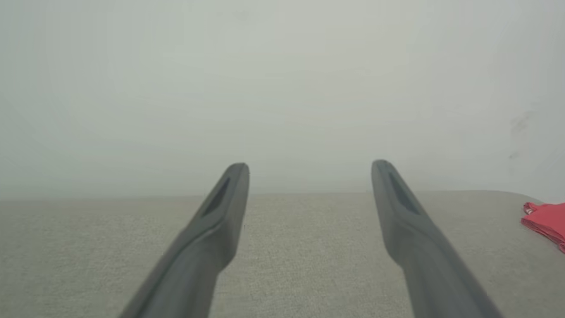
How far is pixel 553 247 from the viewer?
1.313 ft

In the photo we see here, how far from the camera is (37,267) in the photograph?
303 millimetres

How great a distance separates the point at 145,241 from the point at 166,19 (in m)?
0.35

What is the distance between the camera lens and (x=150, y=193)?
24.11 inches

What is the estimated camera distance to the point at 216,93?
0.56 metres

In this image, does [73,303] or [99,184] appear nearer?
[73,303]

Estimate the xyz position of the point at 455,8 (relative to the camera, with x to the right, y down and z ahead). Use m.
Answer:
(0.355, -0.311, 0.582)

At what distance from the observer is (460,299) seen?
56 mm

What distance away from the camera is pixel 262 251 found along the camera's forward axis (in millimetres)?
344

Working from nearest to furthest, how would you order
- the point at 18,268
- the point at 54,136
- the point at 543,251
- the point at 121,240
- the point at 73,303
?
the point at 73,303 → the point at 18,268 → the point at 121,240 → the point at 543,251 → the point at 54,136

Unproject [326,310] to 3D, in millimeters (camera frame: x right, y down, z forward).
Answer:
(39, 135, 277)

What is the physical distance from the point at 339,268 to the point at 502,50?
657 millimetres

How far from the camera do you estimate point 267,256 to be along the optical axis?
1.104 feet

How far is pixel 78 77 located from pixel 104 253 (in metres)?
0.33

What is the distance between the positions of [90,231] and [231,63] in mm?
330

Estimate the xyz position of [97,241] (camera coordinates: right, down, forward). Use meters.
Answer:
(-0.190, 0.085, 0.344)

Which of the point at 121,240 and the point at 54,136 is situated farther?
the point at 54,136

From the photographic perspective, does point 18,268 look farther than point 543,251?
No

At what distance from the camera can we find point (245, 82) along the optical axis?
1.853 ft

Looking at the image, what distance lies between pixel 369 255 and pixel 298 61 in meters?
0.37

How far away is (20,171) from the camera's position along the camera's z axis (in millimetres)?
559

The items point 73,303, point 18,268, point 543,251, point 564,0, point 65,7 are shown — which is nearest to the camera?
point 73,303

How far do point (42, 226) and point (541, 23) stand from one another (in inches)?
38.95
